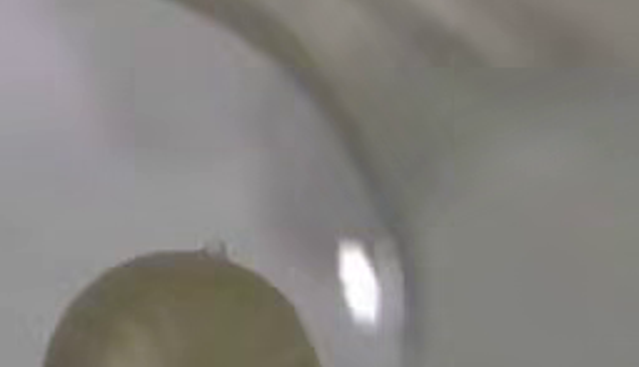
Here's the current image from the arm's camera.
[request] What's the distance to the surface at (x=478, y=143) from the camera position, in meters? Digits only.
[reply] 0.418
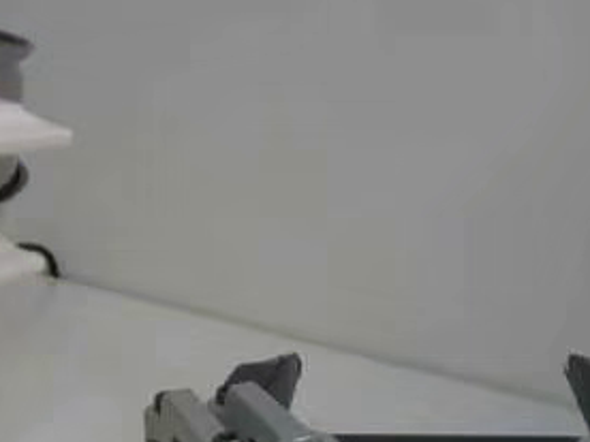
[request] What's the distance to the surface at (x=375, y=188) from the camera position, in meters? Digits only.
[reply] 0.562
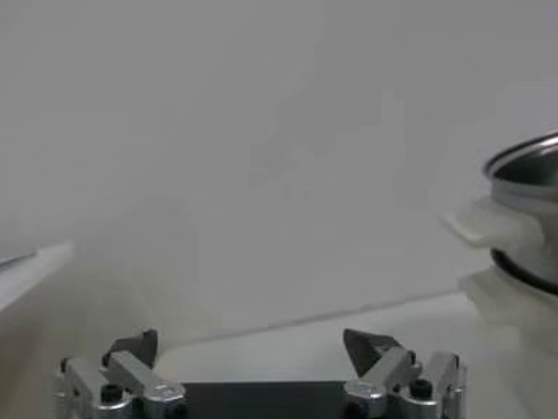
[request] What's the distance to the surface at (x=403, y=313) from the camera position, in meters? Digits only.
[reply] 0.665
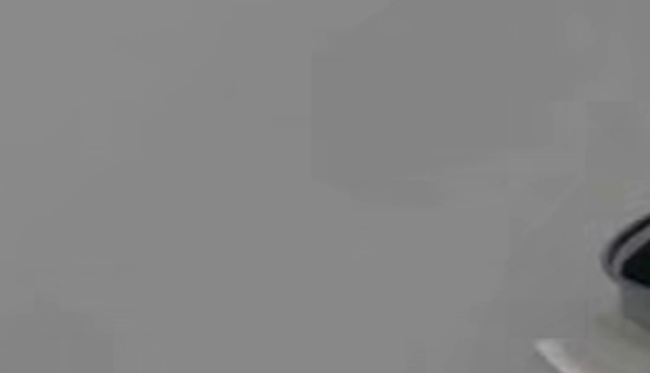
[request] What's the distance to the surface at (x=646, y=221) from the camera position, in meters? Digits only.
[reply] 0.454
